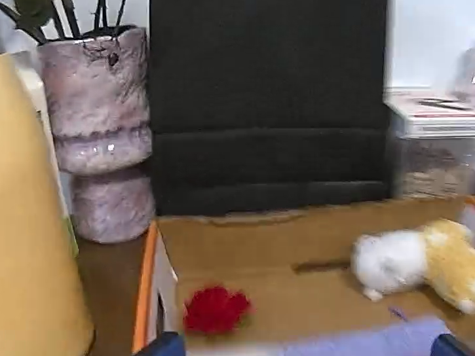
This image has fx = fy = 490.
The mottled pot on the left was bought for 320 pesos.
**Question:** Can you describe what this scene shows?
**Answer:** An open cardboard box with a few items in it, including a fluffy red item and a soft white and yellow one, sits in the foreground. Behind it is a tall dark panel, with a mottled pot holding plant stems to the left. A large yellow object is at the left edge and a clear container is at the right.

**Question:** When you look at this photo, can you tell me which of the two, the object seen at (270, 75) or the red fluffy flower seen at (215, 309), is positioned farther away from the camera that took it?
**Answer:** the object seen at (270, 75)

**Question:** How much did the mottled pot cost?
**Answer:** The mottled pot cost 320 pesos.

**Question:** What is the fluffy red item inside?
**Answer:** An open cardboard box

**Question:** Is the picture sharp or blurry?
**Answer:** It is rather soft and blurry, especially on the right side.

